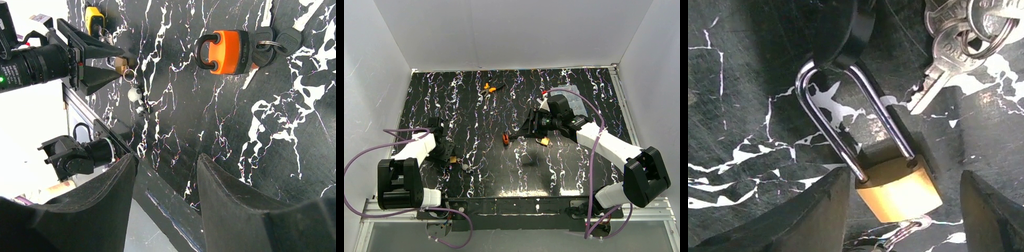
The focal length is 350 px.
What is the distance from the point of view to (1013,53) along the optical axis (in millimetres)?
111

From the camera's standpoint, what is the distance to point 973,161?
0.146 m

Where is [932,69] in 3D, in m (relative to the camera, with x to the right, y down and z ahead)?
(0.025, -0.019, 0.114)

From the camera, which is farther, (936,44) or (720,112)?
(720,112)

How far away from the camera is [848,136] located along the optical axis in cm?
13.7

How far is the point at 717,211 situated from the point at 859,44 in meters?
0.120

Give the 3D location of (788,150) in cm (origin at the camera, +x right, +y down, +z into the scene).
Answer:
(-2.6, 1.0, 14.3)

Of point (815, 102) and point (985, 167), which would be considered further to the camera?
point (985, 167)

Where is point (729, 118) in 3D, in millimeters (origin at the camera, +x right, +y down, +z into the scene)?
(-44, -3, 133)

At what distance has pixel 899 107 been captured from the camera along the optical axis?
127mm

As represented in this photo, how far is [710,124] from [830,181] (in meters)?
0.049

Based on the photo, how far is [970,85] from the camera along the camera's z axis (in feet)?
0.394

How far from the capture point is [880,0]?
0.102m

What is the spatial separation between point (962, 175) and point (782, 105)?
7.3 centimetres

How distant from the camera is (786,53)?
4.51 inches

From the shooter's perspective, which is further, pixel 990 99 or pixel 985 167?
pixel 985 167

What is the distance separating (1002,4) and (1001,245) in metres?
0.058

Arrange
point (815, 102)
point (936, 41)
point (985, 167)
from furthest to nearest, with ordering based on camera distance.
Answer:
point (985, 167) > point (815, 102) > point (936, 41)

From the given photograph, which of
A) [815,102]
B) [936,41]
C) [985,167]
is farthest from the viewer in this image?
[985,167]

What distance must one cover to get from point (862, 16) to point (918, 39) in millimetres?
31

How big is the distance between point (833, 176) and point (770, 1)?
62mm

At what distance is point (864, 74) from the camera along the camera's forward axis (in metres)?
0.118

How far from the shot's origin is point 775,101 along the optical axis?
0.127 m
